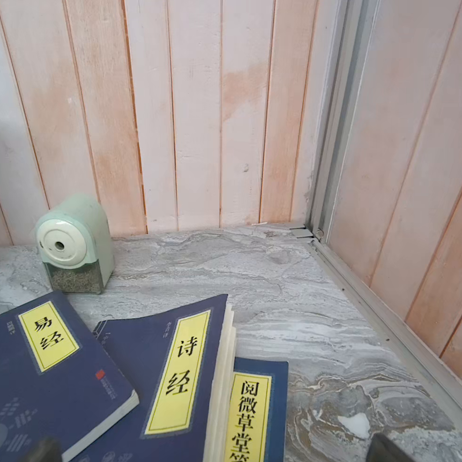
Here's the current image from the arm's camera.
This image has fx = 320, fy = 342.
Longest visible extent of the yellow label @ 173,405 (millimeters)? About 89 mm.
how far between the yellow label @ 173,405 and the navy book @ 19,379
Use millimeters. About 132 mm.
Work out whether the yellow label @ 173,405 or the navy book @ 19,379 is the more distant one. The navy book.
